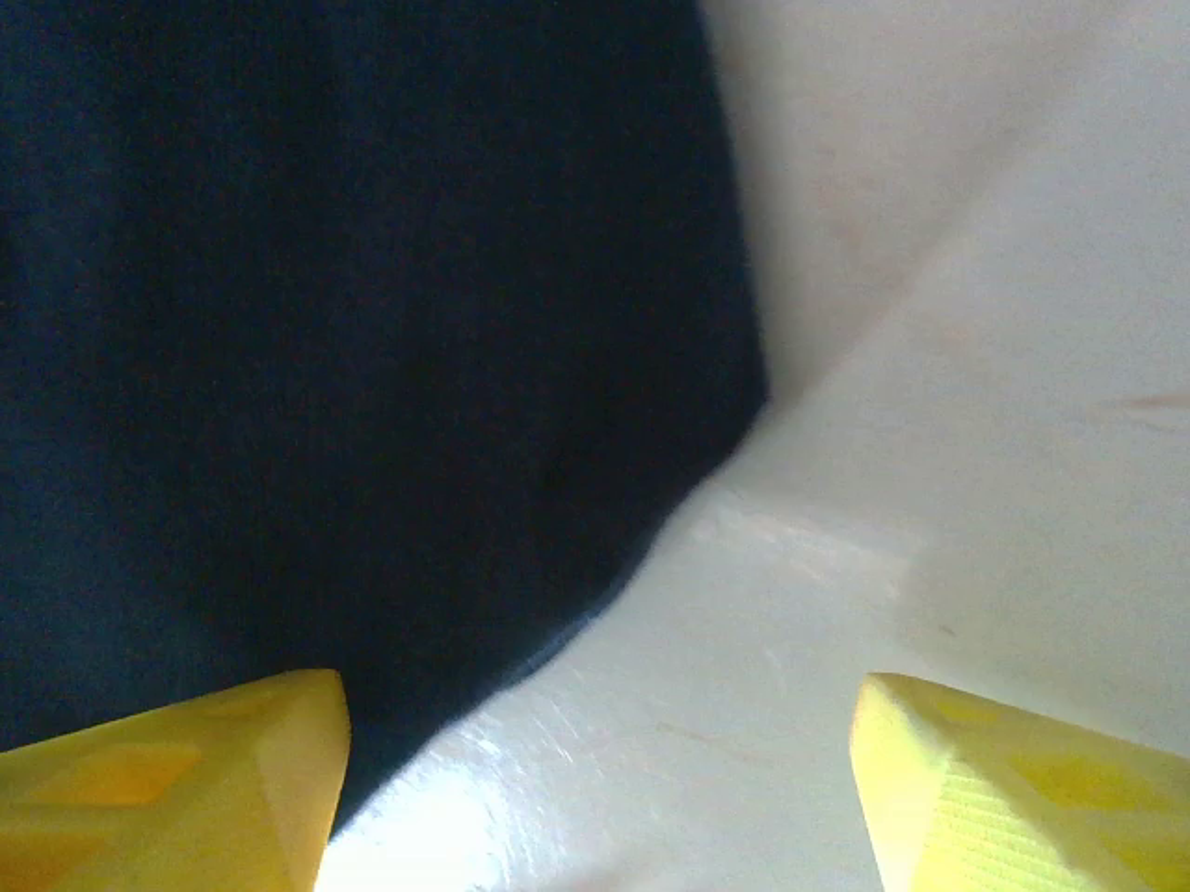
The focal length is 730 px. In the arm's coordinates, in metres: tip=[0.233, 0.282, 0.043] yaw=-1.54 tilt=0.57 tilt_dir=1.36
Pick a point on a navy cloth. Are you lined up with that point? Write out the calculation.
Navy cloth: pixel (378, 326)
Going straight down, the gripper lands at: (703, 597)
Gap right in the image ≈ -0.054 m
Gap up in the image ≈ 0.042 m
Image right, in the arm's axes = (cos(yaw), sin(yaw)) = (cos(-1.54), sin(-1.54)) = (0.031, -1.000)
Image up, in the arm's axes = (-sin(yaw), cos(yaw)) = (1.000, 0.031)
Move = gap right × image right + gap up × image up = -0.054 × (0.031, -1.000) + 0.042 × (1.000, 0.031) = (0.040, 0.055) m
New position = tip + move = (0.233, 0.282) + (0.040, 0.055) = (0.273, 0.337) m
Length of the move = √(0.040² + 0.055²) = 0.068 m
Lined up (within 0.02 m)? 0.068 ≥ 0.02, so no
